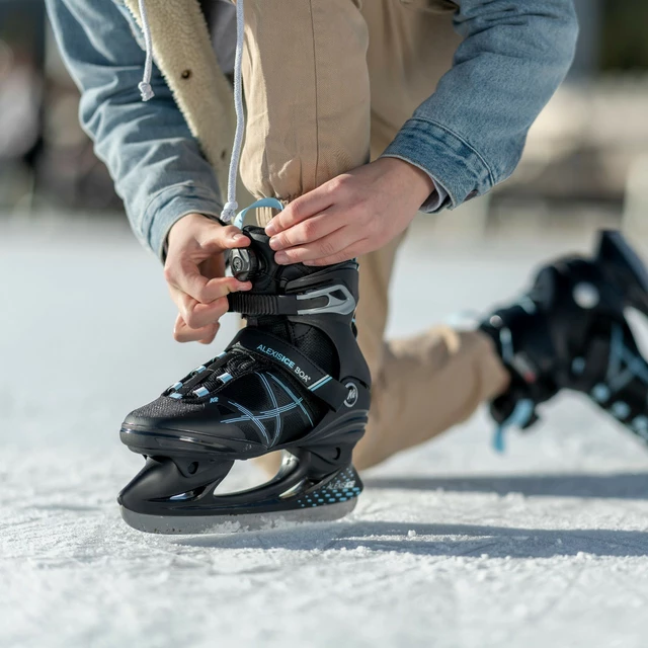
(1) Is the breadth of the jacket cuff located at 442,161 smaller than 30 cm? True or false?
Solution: true
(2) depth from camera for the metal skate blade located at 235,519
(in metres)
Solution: roughly 1.665 m
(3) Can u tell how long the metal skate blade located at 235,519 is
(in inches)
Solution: roughly 10.1 in
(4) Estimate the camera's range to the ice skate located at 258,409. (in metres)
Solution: roughly 1.651 m
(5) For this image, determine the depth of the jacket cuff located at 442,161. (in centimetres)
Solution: roughly 170.3 cm
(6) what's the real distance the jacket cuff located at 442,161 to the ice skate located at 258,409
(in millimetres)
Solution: roughly 359 mm
